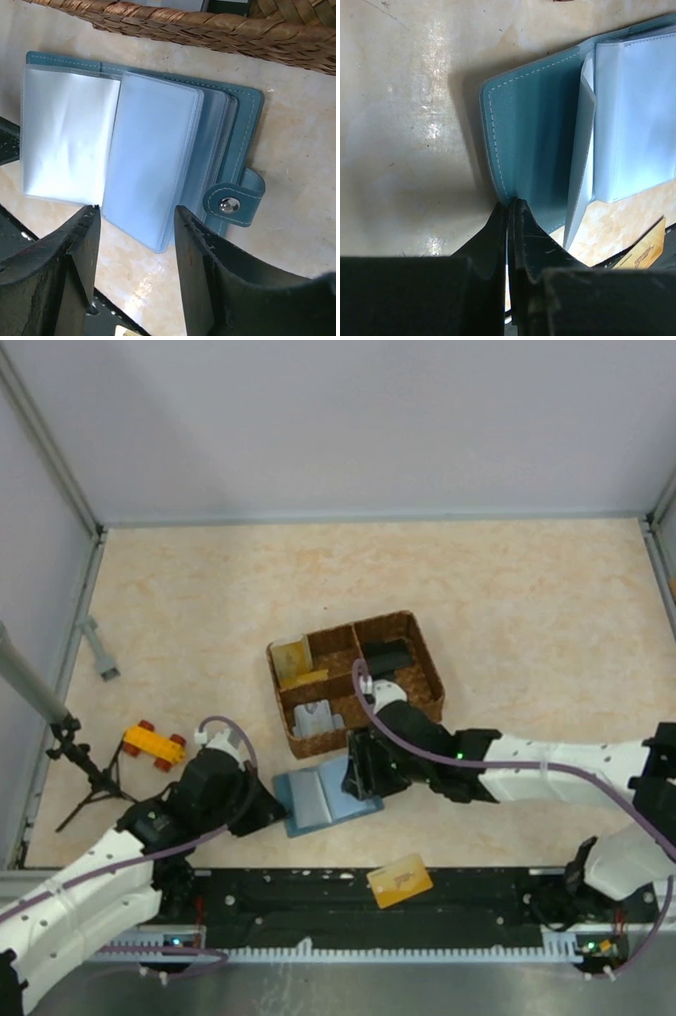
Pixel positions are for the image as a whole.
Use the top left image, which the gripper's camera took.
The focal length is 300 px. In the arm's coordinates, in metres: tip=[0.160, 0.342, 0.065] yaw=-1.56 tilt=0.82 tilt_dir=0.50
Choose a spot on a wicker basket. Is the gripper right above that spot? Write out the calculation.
Wicker basket: at (294, 42)
Going straight down, the gripper lands at: (159, 197)
Gap right in the image ≈ 0.066 m
Gap up in the image ≈ 0.069 m
Image right, in the arm's axes = (cos(yaw), sin(yaw)) = (cos(-1.56), sin(-1.56)) = (0.011, -1.000)
Image up, in the arm's axes = (-sin(yaw), cos(yaw)) = (1.000, 0.011)
Move = gap right × image right + gap up × image up = 0.066 × (0.011, -1.000) + 0.069 × (1.000, 0.011) = (0.070, -0.065) m
New position = tip + move = (0.160, 0.342) + (0.070, -0.065) = (0.230, 0.277) m
Distance to move = √(0.070² + (-0.065)²) = 0.096 m
Lined up (within 0.02 m)? 0.096 ≥ 0.02, so no
